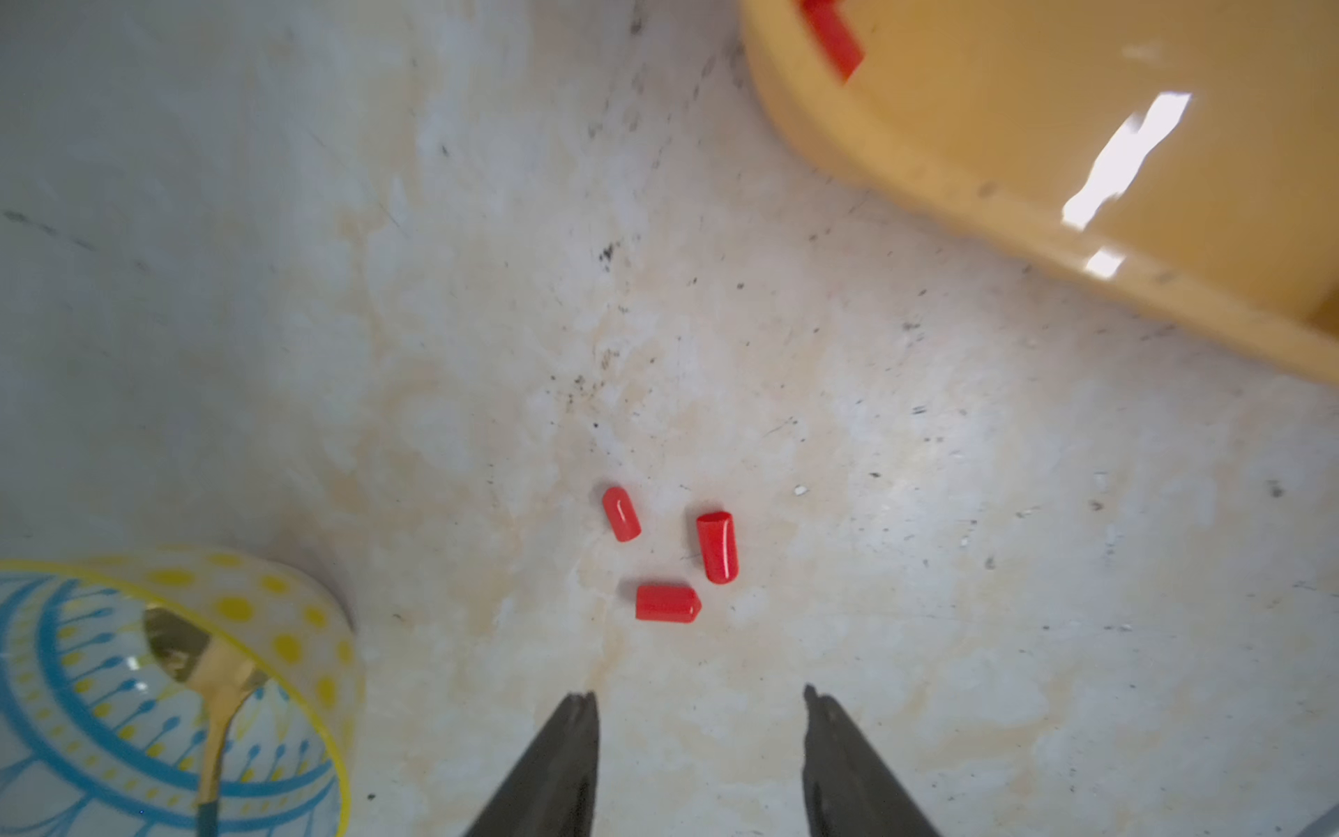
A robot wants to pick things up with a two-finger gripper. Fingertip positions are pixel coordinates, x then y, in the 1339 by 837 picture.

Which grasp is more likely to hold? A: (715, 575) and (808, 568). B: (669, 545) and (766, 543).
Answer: B

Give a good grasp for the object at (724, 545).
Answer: [[646, 557], [792, 538]]

